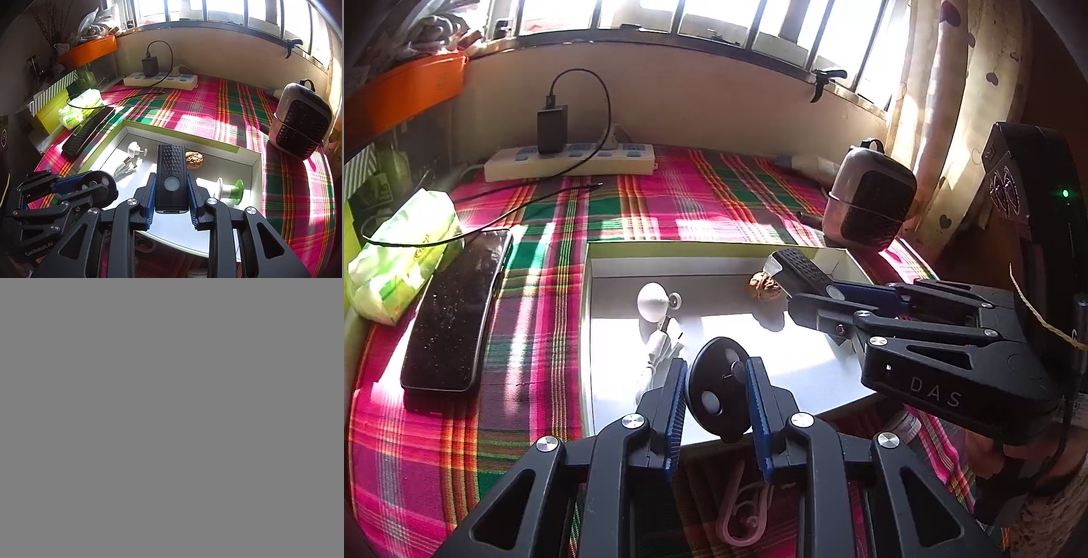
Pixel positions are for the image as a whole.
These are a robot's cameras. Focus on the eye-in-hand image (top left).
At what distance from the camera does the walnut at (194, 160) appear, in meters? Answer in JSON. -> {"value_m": 0.175}
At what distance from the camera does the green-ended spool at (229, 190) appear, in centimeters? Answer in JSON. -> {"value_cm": 13.3}
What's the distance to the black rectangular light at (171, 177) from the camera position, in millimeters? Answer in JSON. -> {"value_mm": 109}
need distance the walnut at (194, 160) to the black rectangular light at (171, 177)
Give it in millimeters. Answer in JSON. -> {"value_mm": 73}
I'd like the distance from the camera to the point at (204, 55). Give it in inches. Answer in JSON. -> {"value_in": 15.0}
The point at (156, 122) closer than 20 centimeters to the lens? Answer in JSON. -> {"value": false}
